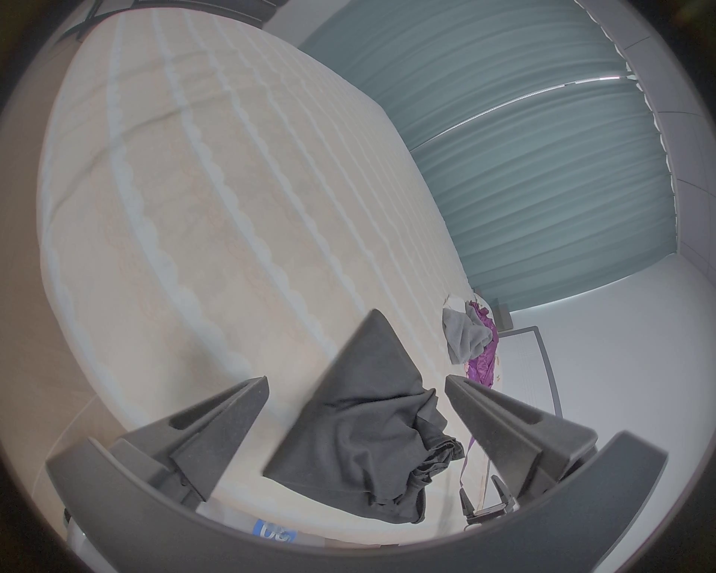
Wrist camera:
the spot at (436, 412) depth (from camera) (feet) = 1
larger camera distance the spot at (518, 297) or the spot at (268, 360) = spot at (518, 297)
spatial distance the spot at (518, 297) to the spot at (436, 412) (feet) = 6
